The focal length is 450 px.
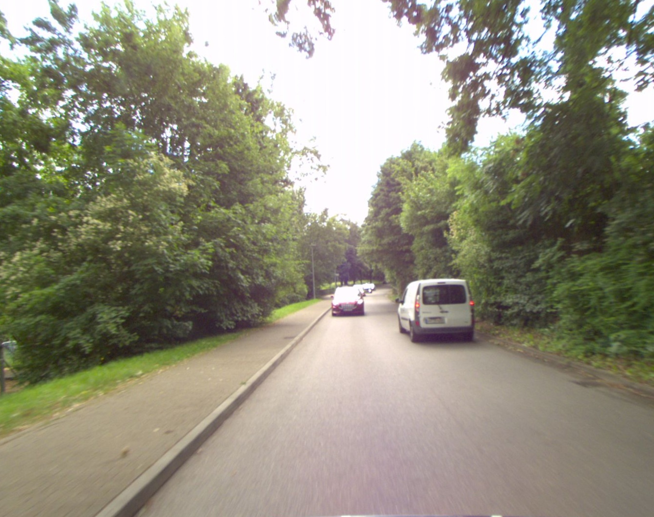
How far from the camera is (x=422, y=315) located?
11070 mm

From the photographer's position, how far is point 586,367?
7519 mm

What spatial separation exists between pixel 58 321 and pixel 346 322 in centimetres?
1364

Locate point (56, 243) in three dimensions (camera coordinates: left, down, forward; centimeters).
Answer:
(620, -30, 1062)

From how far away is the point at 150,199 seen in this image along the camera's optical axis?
10.7 metres

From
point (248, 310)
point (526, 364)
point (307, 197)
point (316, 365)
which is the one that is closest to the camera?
point (526, 364)

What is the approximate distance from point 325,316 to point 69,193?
15395 millimetres

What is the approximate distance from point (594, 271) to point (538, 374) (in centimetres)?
210

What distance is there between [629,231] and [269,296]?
1420 cm

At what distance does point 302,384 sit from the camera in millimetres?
7922

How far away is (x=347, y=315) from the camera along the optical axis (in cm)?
2558

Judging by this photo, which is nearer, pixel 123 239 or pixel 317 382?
pixel 317 382

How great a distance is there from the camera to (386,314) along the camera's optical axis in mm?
25461

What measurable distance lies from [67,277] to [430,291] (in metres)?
8.93

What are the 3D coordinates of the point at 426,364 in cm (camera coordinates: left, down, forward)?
(-215, 229, 939)

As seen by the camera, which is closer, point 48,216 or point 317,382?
point 317,382

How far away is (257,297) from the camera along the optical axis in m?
18.4

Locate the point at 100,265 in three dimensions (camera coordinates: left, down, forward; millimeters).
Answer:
(5655, 216, 11489)

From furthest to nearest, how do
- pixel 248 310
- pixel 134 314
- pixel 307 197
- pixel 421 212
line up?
1. pixel 307 197
2. pixel 421 212
3. pixel 248 310
4. pixel 134 314

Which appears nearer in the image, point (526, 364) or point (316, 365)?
point (526, 364)

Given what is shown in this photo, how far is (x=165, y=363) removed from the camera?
923 centimetres

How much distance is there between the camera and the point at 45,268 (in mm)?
10538

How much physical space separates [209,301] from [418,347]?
6.39m
